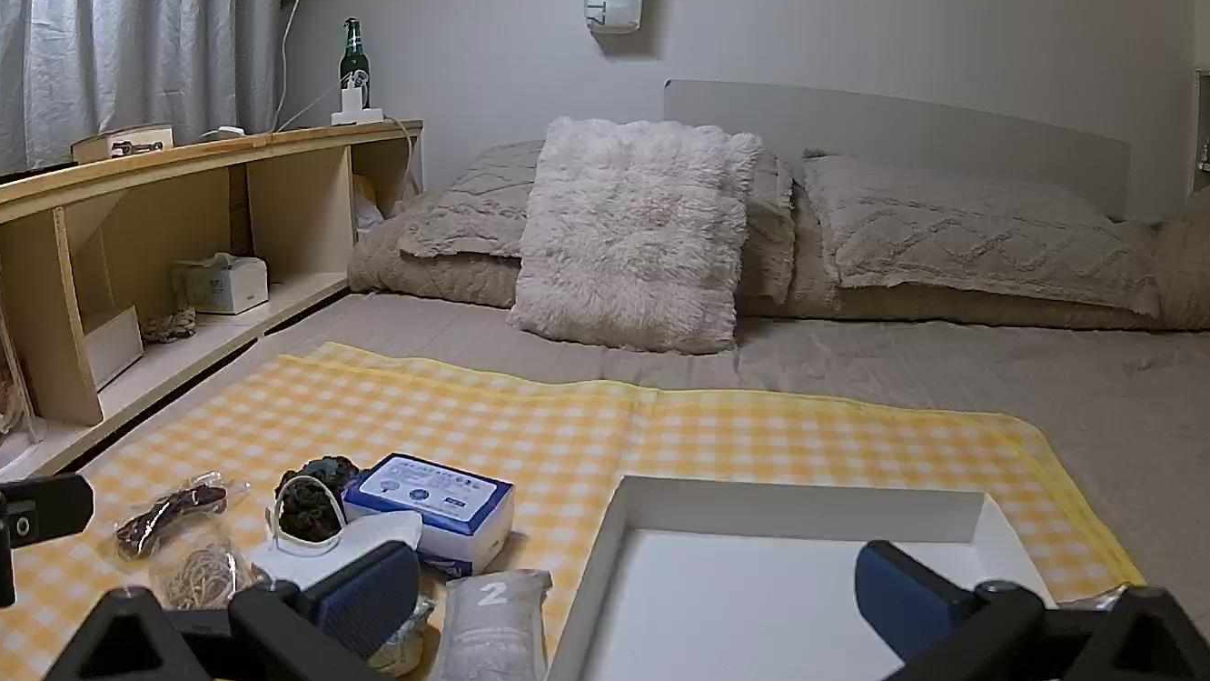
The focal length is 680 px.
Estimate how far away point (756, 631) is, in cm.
44.3
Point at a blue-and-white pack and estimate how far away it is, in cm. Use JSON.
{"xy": [463, 508], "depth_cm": 50.0}
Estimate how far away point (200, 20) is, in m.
0.965
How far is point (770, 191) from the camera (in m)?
1.204
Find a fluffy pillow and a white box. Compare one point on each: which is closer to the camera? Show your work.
Fluffy pillow: pixel (635, 213), depth ≈ 99.1 cm
White box: pixel (110, 335), depth ≈ 68.0 cm
Depths: 68.0 < 99.1
Closer: white box
